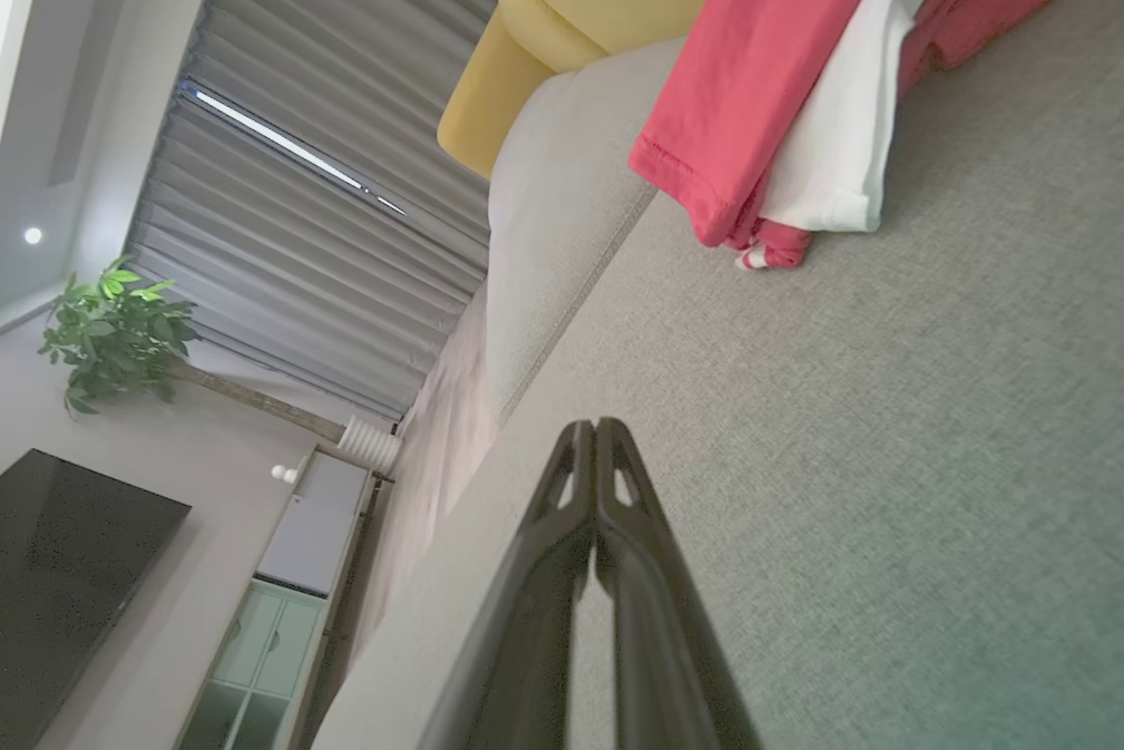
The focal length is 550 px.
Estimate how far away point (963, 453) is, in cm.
13.6
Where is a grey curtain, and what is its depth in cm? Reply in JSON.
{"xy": [306, 223], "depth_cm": 338.1}
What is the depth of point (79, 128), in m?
2.804
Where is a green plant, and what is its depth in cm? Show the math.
Pixel: (115, 332)
Edge pixels: (106, 269), (126, 395)
Span in the image = √((126 - 106)² + (395 - 269)²) = 128 px
True span ≈ 67.1 cm
Depth = focal length · true span / span in the image = 550 · 67.1 / 128 = 288.3 cm
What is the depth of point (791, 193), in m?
0.206
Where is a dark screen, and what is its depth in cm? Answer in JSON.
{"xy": [10, 583], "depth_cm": 189.5}
